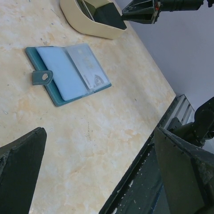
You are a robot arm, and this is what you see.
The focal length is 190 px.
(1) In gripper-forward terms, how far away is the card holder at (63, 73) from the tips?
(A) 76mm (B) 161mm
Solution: (B)
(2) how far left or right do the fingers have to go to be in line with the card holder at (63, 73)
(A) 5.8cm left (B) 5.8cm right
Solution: (A)
